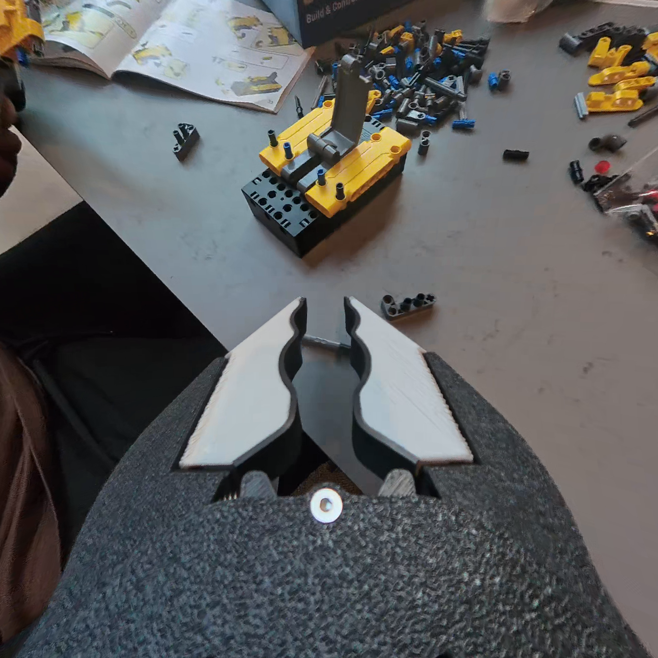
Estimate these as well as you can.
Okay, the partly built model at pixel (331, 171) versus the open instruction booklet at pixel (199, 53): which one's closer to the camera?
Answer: partly built model
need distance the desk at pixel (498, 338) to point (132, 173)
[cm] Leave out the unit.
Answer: 30.8
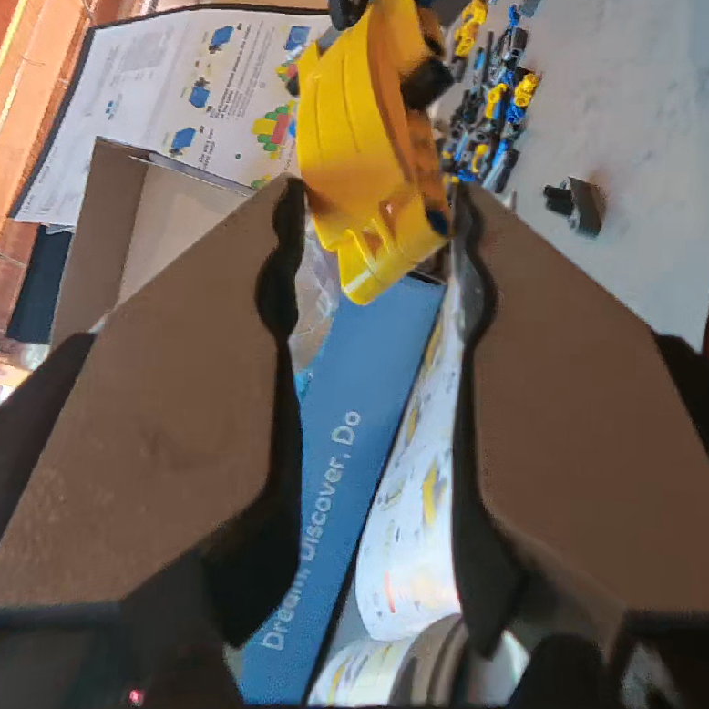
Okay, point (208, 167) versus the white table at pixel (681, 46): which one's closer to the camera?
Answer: white table at pixel (681, 46)
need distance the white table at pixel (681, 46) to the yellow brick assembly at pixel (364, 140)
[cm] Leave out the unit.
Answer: 12.7
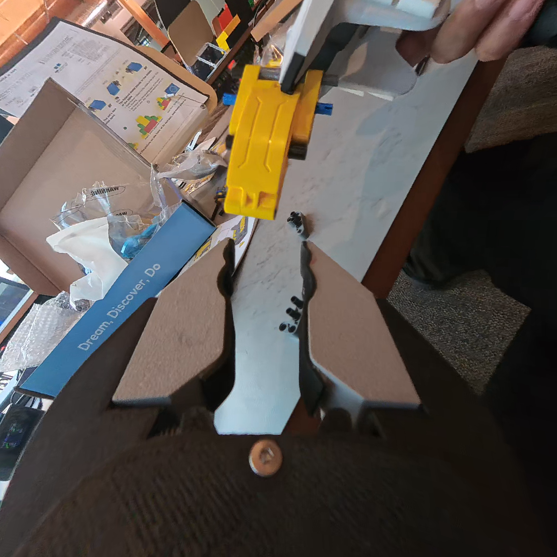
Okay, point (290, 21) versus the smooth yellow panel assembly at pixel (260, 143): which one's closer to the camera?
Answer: smooth yellow panel assembly at pixel (260, 143)
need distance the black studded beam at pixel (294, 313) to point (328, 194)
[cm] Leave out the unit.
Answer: 12.0
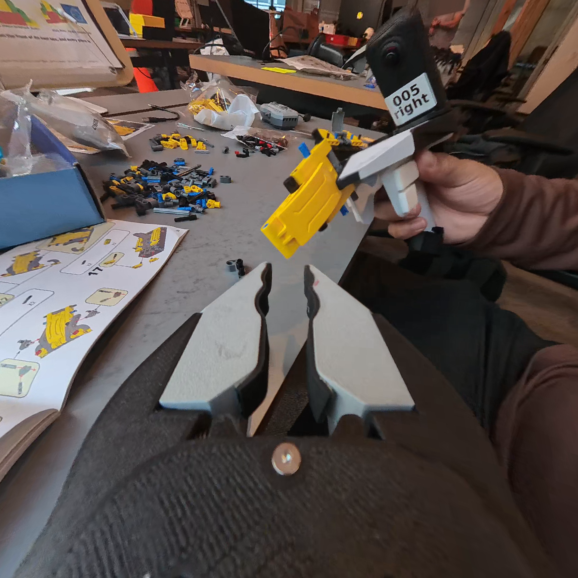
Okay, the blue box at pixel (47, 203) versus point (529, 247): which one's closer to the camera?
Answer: blue box at pixel (47, 203)
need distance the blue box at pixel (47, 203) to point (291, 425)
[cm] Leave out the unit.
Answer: 27.1
